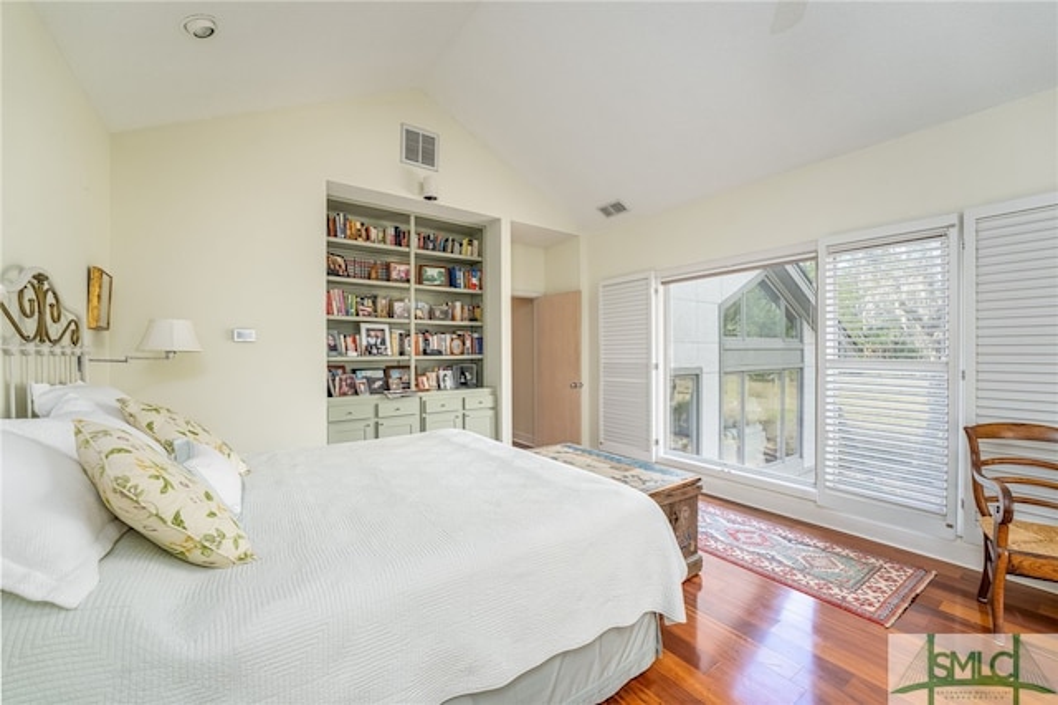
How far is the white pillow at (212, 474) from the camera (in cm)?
157.5
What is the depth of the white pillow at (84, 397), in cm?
171.3
